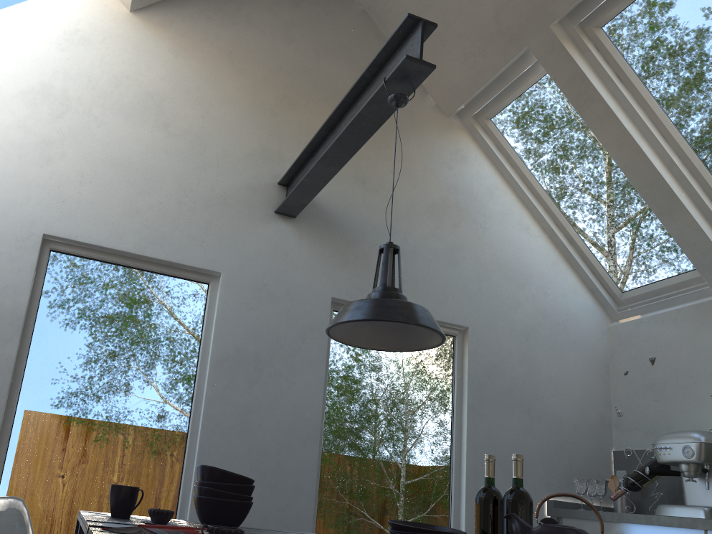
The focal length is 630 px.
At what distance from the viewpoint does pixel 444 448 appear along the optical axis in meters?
3.94

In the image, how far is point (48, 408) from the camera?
3016 mm

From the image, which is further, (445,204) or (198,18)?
(445,204)

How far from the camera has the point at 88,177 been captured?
339 cm

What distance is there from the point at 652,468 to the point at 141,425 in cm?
280

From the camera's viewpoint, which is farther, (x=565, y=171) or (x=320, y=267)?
(x=565, y=171)

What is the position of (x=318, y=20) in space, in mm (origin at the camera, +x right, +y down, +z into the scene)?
(-246, -1674, 4430)

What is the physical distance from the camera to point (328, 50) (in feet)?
14.4

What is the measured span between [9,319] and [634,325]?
3962 mm

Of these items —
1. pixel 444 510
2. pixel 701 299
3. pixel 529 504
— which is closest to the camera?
pixel 529 504

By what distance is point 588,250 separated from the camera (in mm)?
4703

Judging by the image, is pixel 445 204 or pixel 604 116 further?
pixel 445 204

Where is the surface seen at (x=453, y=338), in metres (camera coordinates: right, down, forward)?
(0.63, 0.47, 4.22)

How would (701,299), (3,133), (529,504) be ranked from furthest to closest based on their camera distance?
1. (701,299)
2. (3,133)
3. (529,504)

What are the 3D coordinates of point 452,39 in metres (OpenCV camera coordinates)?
(0.62, -1.46, 4.30)

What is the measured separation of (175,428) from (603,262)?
10.5 ft

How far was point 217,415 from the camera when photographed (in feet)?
10.8

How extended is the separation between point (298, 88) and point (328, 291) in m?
1.37

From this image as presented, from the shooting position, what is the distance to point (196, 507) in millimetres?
2091

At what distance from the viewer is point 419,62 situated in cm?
253

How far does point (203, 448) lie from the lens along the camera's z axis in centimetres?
322

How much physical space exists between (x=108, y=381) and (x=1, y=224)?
985 mm

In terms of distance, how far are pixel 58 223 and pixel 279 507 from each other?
6.34ft
